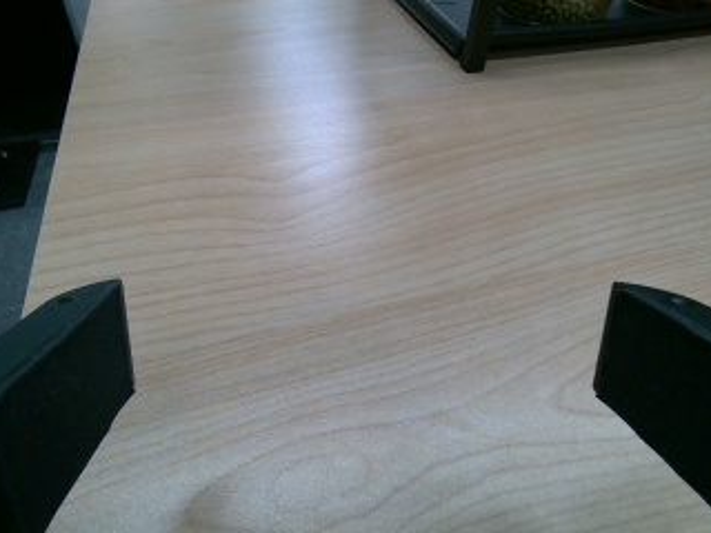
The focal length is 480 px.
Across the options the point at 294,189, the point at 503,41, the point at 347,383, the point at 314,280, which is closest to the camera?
the point at 347,383

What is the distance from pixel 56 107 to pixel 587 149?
5.044ft

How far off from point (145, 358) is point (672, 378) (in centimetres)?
12.6

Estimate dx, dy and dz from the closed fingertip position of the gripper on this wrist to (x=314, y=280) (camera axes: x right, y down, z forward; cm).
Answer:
(-1.5, -0.3, 4.7)

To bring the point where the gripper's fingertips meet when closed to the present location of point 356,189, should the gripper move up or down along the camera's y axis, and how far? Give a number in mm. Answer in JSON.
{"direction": "up", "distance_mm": 38}

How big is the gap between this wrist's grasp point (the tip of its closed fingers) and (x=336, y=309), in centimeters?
4.1

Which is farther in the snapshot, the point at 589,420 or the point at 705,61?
the point at 705,61

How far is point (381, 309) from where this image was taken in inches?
6.07

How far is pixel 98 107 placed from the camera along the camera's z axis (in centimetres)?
23.3

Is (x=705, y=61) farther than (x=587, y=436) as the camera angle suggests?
Yes

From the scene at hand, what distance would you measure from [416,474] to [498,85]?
209mm

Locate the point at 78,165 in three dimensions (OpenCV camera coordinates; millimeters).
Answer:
(-120, -44, 200)

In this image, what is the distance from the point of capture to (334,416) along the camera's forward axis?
0.129 meters

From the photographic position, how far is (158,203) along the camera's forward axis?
0.606ft

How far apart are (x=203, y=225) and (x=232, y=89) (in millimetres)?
105

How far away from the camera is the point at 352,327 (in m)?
0.149

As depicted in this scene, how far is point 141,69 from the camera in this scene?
0.862 feet

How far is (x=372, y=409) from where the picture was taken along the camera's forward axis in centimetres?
13.1

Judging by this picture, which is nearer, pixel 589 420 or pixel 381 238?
pixel 589 420

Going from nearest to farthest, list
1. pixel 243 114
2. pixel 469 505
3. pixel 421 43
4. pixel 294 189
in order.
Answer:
pixel 469 505
pixel 294 189
pixel 243 114
pixel 421 43

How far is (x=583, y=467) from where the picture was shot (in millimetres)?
124

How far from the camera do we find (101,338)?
8.0 centimetres

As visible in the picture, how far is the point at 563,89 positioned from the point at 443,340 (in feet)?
0.578

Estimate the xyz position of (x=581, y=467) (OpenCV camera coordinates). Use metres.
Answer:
(0.056, 0.050, 0.124)

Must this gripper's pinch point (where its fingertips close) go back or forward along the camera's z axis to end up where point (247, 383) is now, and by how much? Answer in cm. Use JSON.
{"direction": "forward", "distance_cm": 2.1}

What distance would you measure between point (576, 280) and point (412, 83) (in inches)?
5.63

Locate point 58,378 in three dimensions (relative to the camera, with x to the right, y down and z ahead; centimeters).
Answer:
(-4.4, 1.7, 6.8)
